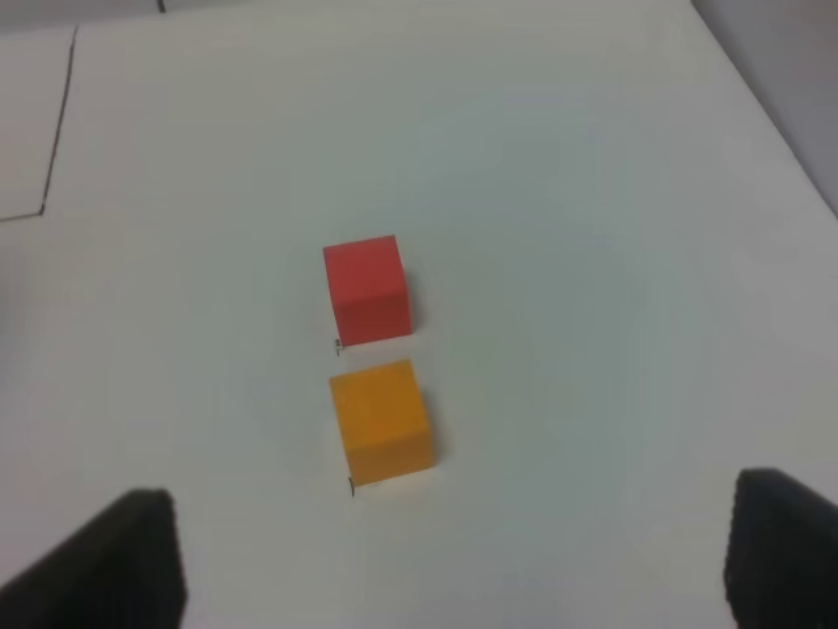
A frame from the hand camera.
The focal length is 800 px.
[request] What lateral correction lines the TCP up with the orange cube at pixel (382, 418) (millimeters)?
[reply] Approximately 14 mm left.
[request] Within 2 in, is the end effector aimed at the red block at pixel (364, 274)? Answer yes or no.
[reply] No
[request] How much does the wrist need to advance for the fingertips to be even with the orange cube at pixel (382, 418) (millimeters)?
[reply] 226 mm in the pointing direction.
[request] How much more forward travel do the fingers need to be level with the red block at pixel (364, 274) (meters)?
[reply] Close to 0.300 m.
